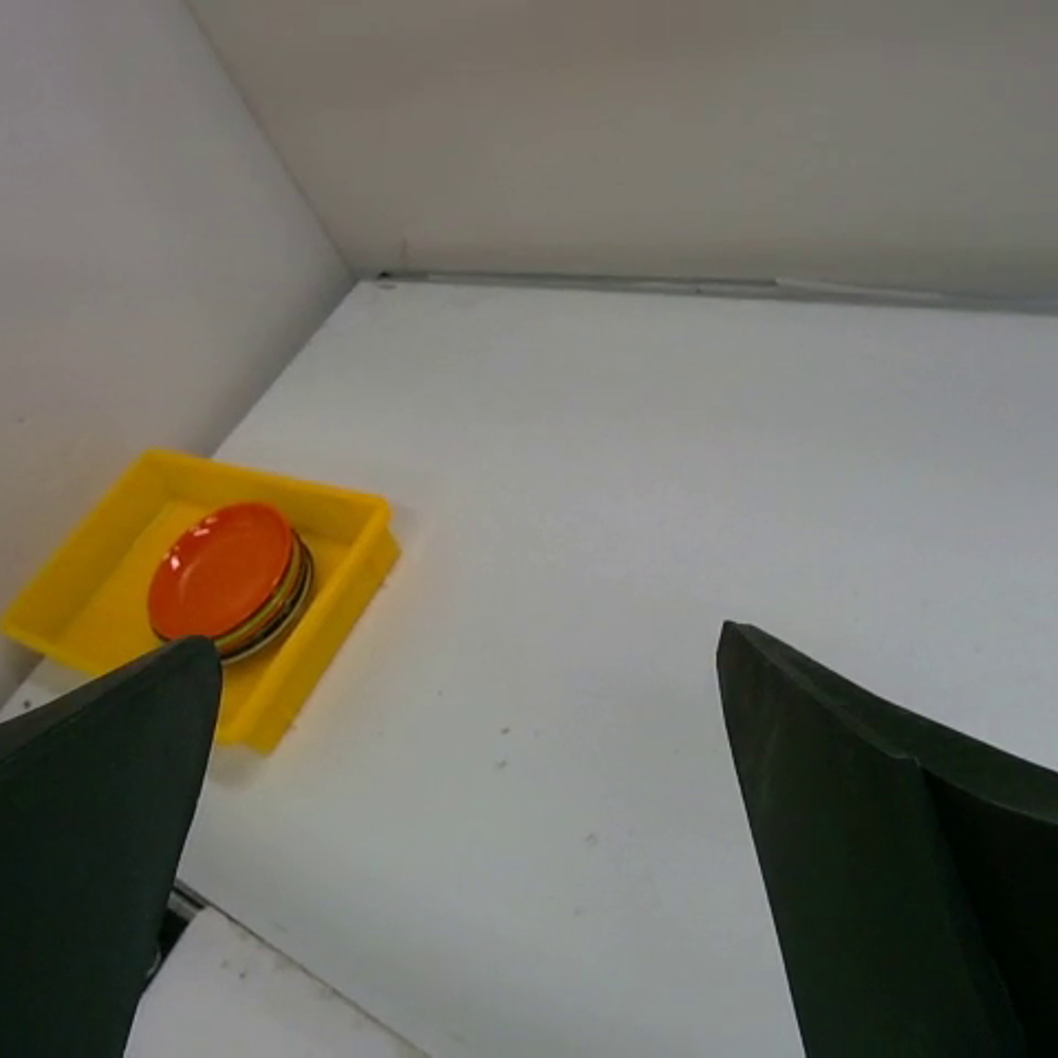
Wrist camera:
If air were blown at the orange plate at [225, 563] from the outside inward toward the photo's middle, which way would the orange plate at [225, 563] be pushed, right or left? Right.
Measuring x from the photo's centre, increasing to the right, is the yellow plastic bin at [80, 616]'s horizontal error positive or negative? Negative.
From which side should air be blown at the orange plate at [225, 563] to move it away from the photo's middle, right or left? Right.
